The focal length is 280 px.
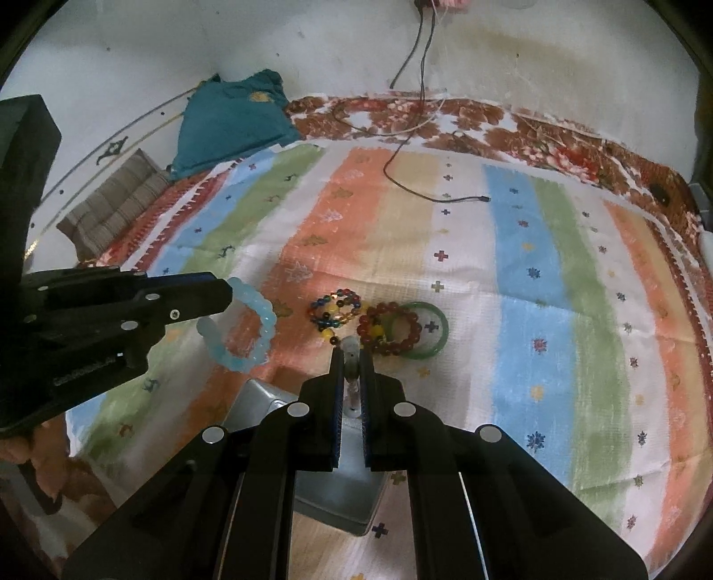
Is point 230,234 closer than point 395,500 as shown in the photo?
No

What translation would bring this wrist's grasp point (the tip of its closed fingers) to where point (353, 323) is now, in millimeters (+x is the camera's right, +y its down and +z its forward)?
(-4, 1, 194)

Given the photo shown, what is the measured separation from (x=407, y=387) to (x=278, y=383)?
13.8cm

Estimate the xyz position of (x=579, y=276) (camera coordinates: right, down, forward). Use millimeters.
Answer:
(350, -24, 323)

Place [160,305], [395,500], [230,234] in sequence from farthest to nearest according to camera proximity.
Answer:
[230,234] → [395,500] → [160,305]

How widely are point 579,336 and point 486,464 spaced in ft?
1.105

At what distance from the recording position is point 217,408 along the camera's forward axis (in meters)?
0.257

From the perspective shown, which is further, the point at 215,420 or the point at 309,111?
the point at 309,111

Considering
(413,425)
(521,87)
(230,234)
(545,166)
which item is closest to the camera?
(413,425)

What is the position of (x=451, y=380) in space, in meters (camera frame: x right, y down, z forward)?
(0.101, 0.093, 0.266)

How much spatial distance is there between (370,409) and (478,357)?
9.40 inches

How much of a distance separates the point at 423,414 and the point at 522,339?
0.886 ft

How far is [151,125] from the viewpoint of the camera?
65.4 centimetres

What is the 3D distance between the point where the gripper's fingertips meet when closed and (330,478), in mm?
165

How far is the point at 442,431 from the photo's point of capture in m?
0.068

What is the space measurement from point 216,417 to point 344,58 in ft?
3.533

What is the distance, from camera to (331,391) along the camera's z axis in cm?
8.9

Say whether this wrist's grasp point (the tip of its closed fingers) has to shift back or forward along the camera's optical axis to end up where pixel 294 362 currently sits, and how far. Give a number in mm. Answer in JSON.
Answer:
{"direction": "forward", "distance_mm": 167}

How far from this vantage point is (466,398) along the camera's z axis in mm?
250

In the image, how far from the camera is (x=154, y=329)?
0.086 m

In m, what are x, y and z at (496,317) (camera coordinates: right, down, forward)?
(0.170, 0.031, 0.299)

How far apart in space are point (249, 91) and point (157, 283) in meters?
1.056

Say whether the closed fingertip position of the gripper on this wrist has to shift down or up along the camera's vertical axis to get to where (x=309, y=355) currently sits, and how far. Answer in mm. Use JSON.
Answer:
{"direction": "down", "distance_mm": 35}

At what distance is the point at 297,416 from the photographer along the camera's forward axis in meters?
0.074

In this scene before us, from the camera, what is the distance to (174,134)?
753 mm

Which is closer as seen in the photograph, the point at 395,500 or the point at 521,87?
the point at 395,500

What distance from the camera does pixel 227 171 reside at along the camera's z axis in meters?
0.612
